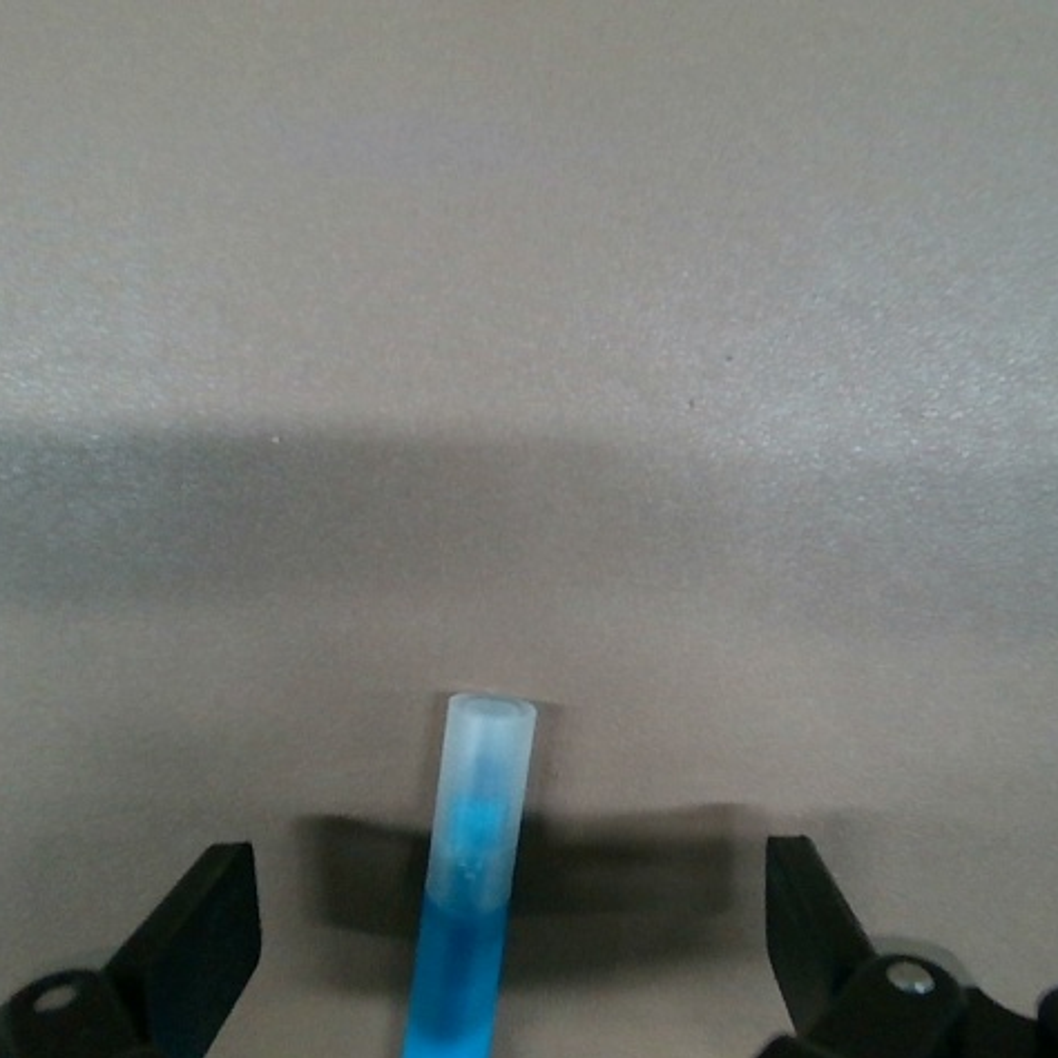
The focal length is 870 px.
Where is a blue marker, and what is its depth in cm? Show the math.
Pixel: (487, 726)
Edges: (427, 880), (509, 891)
Apparent size = sqrt((509 - 427)^2 + (891 - 880)^2) = 83 px
Physical size ≈ 1.4 cm
Distance = focal length * physical size / apparent size = 870 * 1.4 / 83 = 14.7 cm
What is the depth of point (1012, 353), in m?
0.15
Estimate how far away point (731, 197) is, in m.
0.15
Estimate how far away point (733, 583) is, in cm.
15.2
